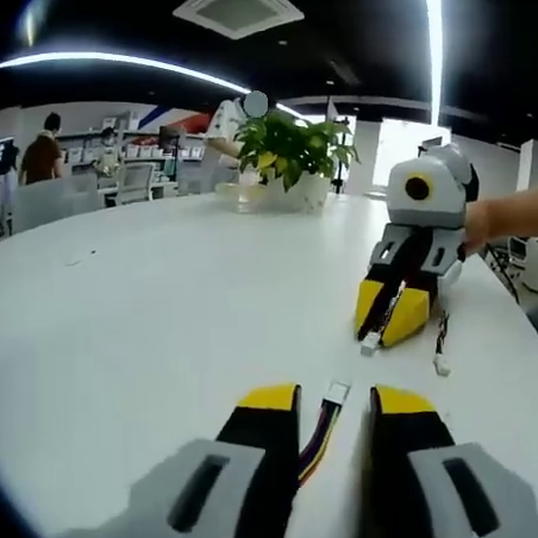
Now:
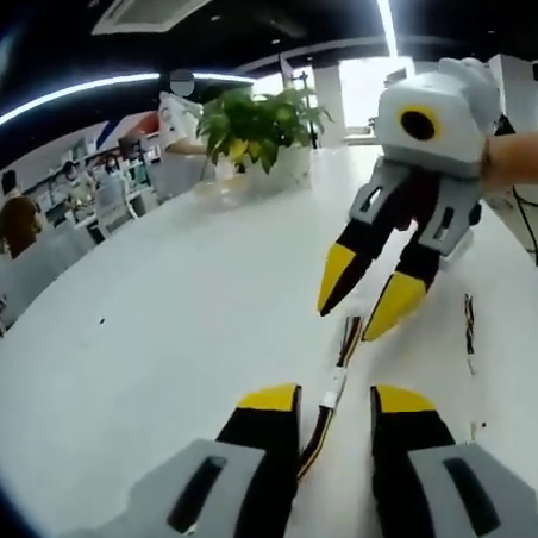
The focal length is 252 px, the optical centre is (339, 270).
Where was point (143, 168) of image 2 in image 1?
[174, 163]
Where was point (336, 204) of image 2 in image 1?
[341, 232]
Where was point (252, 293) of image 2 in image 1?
[238, 269]
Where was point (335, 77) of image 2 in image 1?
[374, 134]
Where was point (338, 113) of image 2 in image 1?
[368, 165]
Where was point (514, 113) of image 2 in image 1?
hidden
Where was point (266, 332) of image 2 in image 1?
[237, 296]
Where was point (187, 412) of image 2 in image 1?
[133, 331]
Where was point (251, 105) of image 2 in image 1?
[290, 126]
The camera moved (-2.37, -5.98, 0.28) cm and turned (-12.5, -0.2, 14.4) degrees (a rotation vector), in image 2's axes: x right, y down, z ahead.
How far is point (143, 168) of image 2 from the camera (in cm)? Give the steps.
Same point in image 1: (174, 163)
Lens distortion: too large to triangulate
Estimated depth ~ 270.4 cm
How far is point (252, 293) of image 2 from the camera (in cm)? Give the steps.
Same point in image 1: (238, 269)
Lens distortion: small
With the camera's turn undone = (238, 269) rotated by (12.5, 0.2, -14.4) degrees = (234, 239)
Shift in y = 239 - 293 = -54 px
Pixels from centre = 239 - 270 = -31 px
Depth = (focal length * move down - pixels from centre * move ahead) / shift = (252 * (-5.98) - (-31) * 0.28) / (-54) = (-1506.96 - (-8.68)) / (-54) = -1498.28 / (-54) = 27.7 cm
